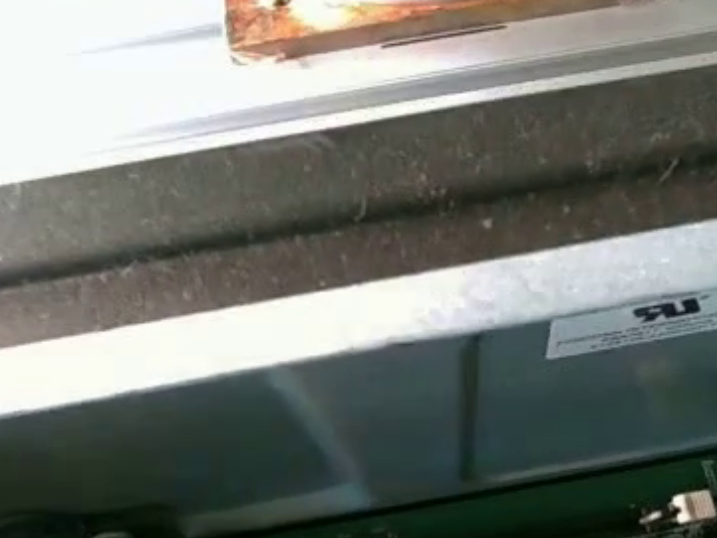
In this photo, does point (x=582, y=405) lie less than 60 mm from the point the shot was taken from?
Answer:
No
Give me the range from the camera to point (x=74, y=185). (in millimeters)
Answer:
About 63 mm.
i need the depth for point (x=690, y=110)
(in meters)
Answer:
Depth: 0.060 m.
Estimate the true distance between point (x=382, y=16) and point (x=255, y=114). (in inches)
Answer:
approx 2.1 in
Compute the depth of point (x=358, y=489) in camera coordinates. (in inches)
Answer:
I'd say 6.9 in.
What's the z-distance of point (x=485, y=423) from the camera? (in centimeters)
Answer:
I'd estimate 13.6 cm.
